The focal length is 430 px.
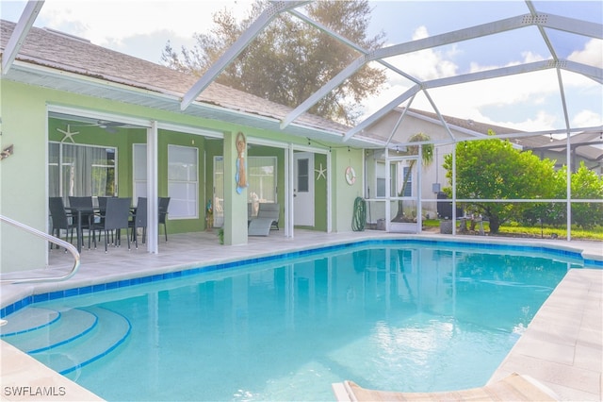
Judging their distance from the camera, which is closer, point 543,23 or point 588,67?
point 543,23

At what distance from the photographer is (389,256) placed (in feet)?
31.5

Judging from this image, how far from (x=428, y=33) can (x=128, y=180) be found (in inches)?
302

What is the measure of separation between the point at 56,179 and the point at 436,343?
8.83 metres

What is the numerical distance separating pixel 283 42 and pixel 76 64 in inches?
565

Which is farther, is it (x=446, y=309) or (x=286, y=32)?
(x=286, y=32)

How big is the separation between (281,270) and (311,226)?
556 centimetres

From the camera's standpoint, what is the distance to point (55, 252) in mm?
7863

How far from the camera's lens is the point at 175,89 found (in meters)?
7.48

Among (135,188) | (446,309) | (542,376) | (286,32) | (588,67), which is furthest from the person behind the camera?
(286,32)

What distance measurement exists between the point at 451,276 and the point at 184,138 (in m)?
7.84

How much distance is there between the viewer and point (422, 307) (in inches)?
204

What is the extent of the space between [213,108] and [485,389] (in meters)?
6.46

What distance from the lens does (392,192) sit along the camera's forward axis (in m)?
14.4

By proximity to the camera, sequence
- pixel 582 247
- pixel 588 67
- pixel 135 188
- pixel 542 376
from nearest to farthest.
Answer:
pixel 542 376 → pixel 588 67 → pixel 582 247 → pixel 135 188

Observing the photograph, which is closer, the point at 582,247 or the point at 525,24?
the point at 525,24

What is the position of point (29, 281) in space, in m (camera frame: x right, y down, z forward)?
(-2.48, 0.74, 3.94)

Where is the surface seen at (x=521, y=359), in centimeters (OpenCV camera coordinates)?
(150, 107, 293)

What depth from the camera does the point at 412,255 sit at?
966 cm

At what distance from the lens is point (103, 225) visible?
7980 mm

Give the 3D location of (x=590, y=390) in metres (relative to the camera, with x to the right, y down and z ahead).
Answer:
(1.66, 1.08, 2.47)

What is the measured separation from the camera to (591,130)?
992 centimetres

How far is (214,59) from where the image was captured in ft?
64.3
